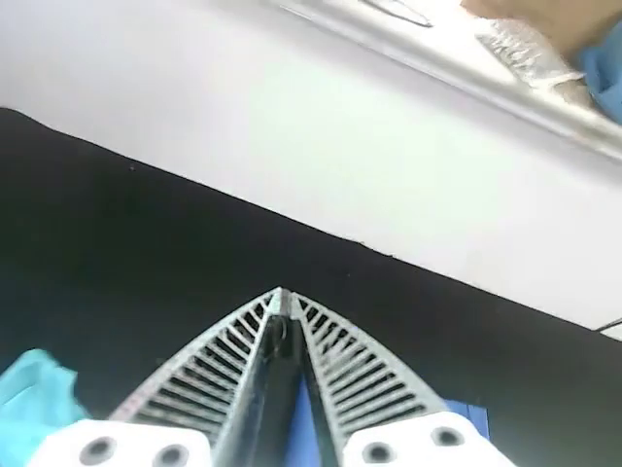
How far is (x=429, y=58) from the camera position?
0.381 m

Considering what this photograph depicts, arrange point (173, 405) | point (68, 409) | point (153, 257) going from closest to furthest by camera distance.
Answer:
point (173, 405) < point (68, 409) < point (153, 257)

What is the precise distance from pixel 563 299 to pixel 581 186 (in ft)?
0.630

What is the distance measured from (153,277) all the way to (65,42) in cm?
24.6

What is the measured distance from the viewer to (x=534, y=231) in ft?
1.641

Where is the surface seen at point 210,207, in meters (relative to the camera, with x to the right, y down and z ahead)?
(-0.114, -0.023, 0.525)

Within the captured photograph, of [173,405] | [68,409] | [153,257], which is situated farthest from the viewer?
[153,257]

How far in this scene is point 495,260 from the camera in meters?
0.546

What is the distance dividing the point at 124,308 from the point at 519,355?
442mm

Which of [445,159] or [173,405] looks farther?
[445,159]

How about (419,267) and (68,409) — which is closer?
(68,409)

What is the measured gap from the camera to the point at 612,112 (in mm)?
356

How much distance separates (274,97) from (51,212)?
0.259 m

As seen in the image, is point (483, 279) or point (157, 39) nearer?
point (157, 39)

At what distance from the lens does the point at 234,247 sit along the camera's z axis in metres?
0.500

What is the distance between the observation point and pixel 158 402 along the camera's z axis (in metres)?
0.088

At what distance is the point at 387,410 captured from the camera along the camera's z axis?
86 mm

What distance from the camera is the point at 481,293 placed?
0.570 m

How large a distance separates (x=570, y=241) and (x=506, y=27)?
25.6 cm

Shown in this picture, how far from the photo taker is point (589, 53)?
0.373 metres

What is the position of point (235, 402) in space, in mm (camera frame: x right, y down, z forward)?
(-14, 36, 91)

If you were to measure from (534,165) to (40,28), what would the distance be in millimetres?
500

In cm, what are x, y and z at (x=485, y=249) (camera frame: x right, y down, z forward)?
(21.7, 2.7, 53.7)
